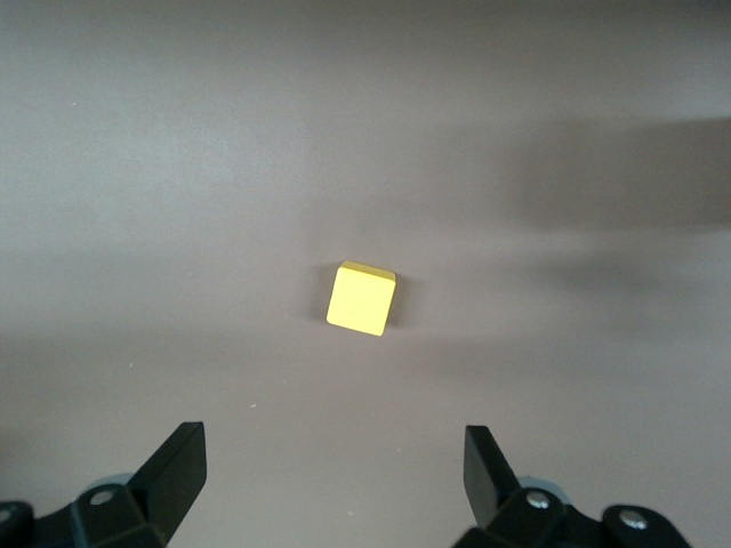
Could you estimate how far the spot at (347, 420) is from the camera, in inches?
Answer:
17.4
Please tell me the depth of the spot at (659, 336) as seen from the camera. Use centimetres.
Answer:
41.2
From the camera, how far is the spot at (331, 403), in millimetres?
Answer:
440
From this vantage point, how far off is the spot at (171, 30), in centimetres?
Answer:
39.4
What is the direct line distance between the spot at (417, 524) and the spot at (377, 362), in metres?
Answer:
0.180
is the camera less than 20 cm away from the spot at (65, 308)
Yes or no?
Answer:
no
